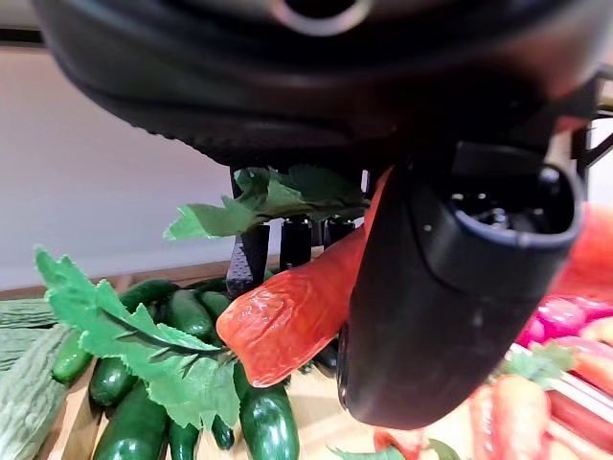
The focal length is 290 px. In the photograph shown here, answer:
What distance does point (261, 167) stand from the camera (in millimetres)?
98

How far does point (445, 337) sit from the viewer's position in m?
0.06

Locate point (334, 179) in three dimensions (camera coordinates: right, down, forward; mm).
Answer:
(5, -22, 102)

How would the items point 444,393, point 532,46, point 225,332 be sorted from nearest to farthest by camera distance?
point 532,46, point 444,393, point 225,332

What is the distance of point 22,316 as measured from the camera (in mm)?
368

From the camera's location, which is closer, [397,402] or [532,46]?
[532,46]

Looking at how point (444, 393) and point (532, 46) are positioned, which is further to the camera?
point (444, 393)

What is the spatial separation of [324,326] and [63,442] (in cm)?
25.4

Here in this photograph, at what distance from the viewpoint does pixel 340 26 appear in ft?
0.14

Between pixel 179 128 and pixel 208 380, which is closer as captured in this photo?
pixel 179 128

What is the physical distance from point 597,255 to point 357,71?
0.11 meters

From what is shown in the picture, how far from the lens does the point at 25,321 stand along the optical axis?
366mm

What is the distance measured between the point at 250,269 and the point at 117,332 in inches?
2.07

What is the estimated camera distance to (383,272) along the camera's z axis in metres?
0.07

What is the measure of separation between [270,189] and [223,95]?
0.05m

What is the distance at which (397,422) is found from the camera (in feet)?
0.27

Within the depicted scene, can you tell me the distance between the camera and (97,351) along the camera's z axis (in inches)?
4.08

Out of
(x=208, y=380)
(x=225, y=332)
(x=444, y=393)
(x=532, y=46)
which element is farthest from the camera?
(x=208, y=380)

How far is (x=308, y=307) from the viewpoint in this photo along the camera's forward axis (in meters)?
0.09

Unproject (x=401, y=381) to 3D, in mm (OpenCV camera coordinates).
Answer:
(20, 34, 72)

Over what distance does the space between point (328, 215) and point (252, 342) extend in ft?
0.18

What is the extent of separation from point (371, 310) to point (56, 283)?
11.1 centimetres

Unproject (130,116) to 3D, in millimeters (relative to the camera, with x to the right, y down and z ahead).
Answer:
(-38, -25, 58)
